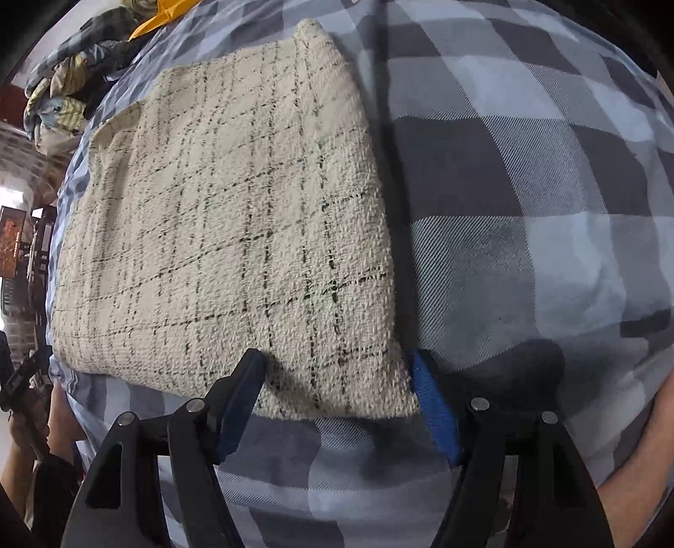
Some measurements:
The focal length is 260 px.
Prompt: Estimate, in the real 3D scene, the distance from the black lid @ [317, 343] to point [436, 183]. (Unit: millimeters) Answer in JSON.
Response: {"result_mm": null}

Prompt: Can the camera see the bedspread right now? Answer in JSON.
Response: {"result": true}

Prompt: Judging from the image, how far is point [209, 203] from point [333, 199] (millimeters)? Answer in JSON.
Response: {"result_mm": 82}

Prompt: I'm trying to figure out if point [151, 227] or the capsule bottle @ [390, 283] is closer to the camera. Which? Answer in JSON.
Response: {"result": null}

